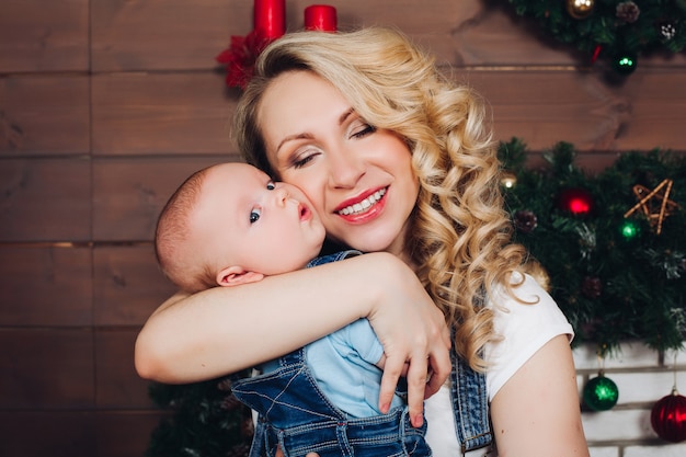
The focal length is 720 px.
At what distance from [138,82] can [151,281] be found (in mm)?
674

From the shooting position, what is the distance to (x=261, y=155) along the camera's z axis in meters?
1.65

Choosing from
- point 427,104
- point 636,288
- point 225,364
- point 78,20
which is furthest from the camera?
point 78,20

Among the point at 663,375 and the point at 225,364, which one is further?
the point at 663,375

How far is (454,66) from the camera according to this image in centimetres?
238

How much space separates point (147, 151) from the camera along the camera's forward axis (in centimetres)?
244

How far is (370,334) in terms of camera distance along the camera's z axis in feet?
3.95

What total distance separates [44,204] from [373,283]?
1.68 meters

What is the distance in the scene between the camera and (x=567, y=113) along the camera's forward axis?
239 cm

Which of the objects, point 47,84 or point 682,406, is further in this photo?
point 47,84

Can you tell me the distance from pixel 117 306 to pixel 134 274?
126 millimetres

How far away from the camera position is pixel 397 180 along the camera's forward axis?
1.48 metres

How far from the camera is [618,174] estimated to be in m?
2.02

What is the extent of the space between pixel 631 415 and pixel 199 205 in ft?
5.39

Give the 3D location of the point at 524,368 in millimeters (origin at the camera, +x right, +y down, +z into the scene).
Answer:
(336, 260, 1338)

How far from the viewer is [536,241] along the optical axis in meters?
1.99

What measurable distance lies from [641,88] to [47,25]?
6.53 feet

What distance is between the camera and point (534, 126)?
7.86 feet

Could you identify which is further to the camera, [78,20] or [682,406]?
[78,20]

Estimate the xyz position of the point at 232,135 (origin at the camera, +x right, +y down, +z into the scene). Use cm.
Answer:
(-28, -23, 182)

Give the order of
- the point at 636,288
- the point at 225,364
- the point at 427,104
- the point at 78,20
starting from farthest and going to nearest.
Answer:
1. the point at 78,20
2. the point at 636,288
3. the point at 427,104
4. the point at 225,364

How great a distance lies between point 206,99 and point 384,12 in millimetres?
654

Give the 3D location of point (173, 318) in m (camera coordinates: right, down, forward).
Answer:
(-0.30, 0.16, 1.26)
